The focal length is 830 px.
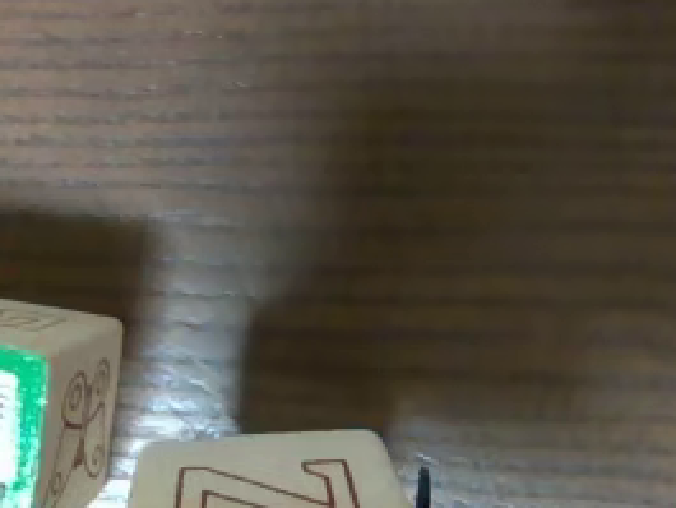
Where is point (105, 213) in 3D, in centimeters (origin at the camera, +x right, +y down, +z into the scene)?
(-3.6, -0.6, 12.6)

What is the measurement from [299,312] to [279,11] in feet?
0.15

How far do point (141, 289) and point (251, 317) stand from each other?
18 millimetres

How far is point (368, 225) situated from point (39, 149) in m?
0.05

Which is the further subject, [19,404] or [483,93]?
[483,93]

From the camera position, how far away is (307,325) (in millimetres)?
125

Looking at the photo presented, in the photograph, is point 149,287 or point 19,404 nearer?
point 19,404

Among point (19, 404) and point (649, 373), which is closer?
point (19, 404)

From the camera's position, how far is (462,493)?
4.94 inches

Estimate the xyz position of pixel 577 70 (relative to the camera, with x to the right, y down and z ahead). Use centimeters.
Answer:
(3.3, -2.6, 12.1)

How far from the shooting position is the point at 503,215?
12.3 centimetres

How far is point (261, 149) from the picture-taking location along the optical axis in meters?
0.12

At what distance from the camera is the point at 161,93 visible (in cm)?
12.4

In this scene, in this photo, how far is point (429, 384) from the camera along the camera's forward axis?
12.5 cm

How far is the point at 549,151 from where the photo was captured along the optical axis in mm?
122

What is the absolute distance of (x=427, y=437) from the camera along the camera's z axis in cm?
12.5

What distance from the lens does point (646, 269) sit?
0.401ft

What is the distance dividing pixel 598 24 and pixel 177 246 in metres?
0.07

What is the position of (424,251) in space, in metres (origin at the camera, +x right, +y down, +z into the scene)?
(0.012, 0.000, 0.124)

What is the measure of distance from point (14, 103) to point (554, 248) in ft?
0.28

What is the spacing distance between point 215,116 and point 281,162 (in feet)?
0.04
